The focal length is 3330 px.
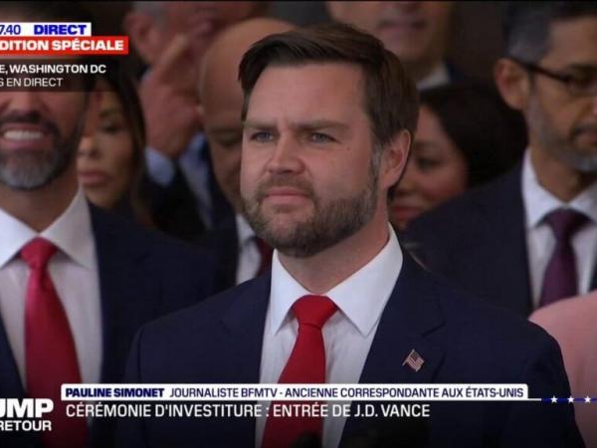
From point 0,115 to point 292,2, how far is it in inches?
25.8

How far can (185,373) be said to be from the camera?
6.15m

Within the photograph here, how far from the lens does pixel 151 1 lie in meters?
6.71

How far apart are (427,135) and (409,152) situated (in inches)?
19.1

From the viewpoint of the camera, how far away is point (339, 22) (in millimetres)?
6379

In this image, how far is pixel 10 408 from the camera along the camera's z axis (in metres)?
6.29

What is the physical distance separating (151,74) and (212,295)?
0.51m

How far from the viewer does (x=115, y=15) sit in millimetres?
6598

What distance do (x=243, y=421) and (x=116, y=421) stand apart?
264mm

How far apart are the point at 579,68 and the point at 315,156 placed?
80 cm

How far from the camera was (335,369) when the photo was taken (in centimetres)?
605

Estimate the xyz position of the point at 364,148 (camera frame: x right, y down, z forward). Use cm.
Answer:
(12, -13, 592)

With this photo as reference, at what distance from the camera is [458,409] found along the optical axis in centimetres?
603

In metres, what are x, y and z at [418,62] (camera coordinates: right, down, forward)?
(0.24, -0.32, 6.59)

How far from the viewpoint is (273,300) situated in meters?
6.04

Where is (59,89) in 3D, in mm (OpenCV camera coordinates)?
(-464, -261, 6446)

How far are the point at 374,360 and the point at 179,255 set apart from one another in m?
0.72

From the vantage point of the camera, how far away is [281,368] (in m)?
6.07
